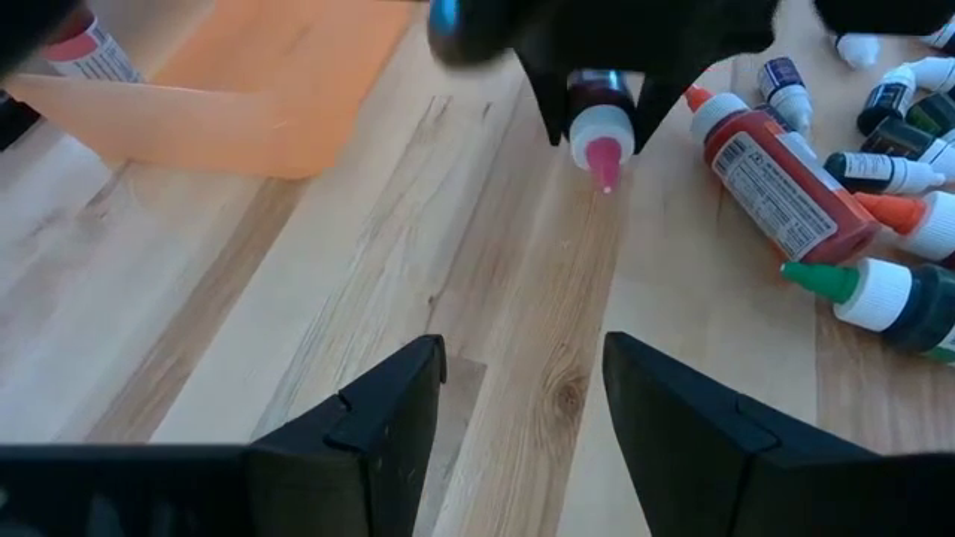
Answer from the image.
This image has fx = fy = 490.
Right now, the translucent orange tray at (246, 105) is 7.7 inches from the gripper tips.
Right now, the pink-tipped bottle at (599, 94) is 5.7 inches from the gripper tips.
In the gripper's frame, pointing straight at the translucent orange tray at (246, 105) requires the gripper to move up.
